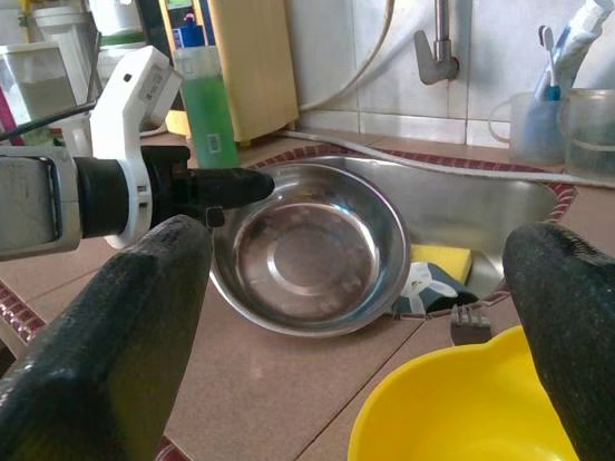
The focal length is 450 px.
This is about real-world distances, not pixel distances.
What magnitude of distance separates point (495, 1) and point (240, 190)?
435mm

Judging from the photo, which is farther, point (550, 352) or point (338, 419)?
point (338, 419)

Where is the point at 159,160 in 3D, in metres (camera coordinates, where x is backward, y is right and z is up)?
(-0.265, -0.087, 0.041)

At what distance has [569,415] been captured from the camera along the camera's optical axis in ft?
0.247

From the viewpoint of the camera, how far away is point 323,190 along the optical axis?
14.19 inches

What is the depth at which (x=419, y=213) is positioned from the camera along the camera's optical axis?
24.64 inches

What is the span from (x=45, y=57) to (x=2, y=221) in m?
0.753

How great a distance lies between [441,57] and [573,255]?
21.80 inches

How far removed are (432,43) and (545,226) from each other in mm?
587

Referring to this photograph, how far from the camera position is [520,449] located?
17.9 centimetres

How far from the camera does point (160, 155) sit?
0.267 m

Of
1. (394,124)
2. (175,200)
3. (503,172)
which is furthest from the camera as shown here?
(394,124)

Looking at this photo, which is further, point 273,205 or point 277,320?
point 273,205

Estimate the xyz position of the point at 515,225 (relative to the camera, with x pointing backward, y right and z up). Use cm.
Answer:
(-52.9, 24.7, 0.6)

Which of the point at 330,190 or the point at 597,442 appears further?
the point at 330,190

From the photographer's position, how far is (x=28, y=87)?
2.624 feet

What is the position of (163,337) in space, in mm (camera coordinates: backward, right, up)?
(-72, -23, -17)

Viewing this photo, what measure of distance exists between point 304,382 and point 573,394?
200 mm

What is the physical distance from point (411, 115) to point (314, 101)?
189mm

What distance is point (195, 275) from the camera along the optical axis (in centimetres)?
8.7

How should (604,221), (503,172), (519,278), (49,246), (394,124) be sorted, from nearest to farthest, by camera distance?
1. (519,278)
2. (49,246)
3. (604,221)
4. (503,172)
5. (394,124)

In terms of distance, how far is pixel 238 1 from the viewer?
2.105 ft

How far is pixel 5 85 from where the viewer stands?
0.800m
